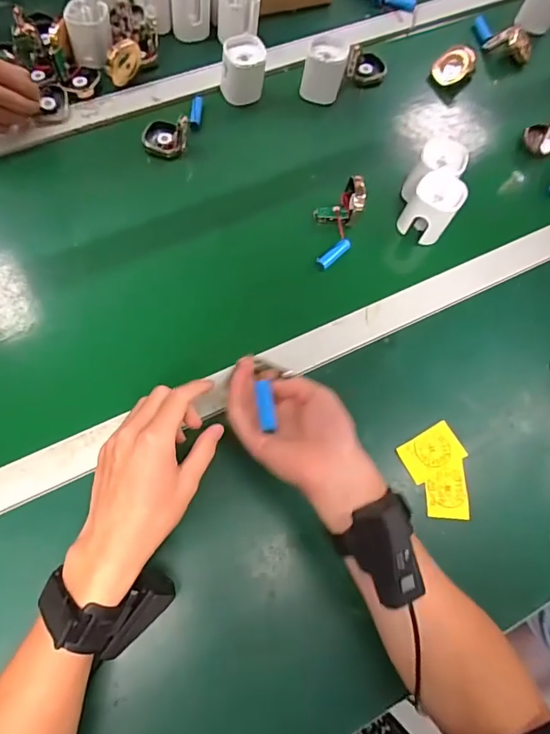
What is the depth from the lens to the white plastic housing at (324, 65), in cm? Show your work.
Opposite edges: (332, 33), (316, 104)
Physical size parallel to the image plane ≈ 10.4 cm
Size in the image = √((332 − 316)² + (104 − 33)²) = 73 px
Focal length ≈ 470 px
Depth = focal length × physical size / size in the image = 470 × 10.4 / 73 = 67.0 cm
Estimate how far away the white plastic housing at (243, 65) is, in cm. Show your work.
Opposite edges: (245, 32), (241, 106)
Physical size parallel to the image plane ≈ 10.3 cm
Size in the image = √((245 − 241)² + (106 − 32)²) = 74 px
Depth = focal length × physical size / size in the image = 470 × 10.3 / 74 = 65.4 cm
